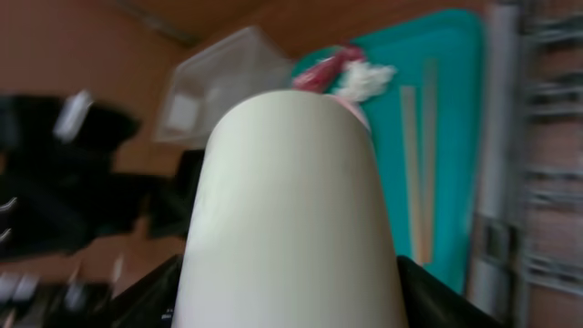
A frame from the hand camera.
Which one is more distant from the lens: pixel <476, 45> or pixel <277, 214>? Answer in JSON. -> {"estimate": "pixel <476, 45>"}
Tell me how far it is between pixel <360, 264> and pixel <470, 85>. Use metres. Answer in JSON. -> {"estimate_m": 0.323}
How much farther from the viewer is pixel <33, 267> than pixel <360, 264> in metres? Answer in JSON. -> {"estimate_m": 0.681}
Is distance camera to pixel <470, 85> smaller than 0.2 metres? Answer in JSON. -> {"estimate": false}
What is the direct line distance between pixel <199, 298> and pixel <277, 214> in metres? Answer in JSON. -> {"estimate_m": 0.027}
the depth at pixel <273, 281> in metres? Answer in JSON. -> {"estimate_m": 0.065}
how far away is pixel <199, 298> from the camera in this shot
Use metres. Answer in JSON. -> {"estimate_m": 0.070}
